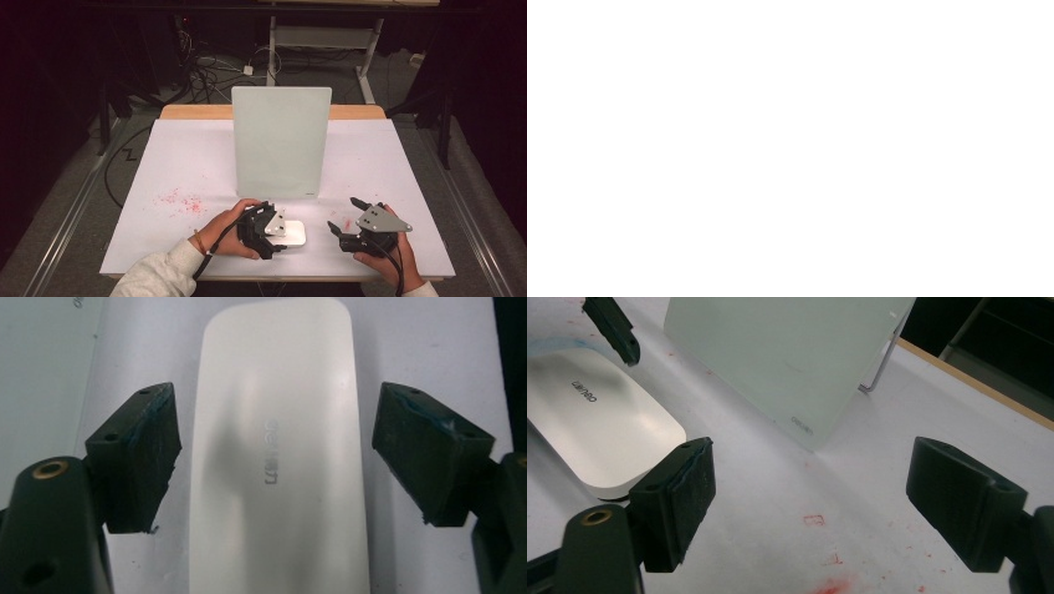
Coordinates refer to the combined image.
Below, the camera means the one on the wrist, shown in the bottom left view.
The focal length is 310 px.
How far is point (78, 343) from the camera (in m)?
0.163
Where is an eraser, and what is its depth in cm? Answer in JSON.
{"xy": [279, 460], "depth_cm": 11.0}
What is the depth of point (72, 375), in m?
0.159
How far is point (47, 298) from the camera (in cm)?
15.2
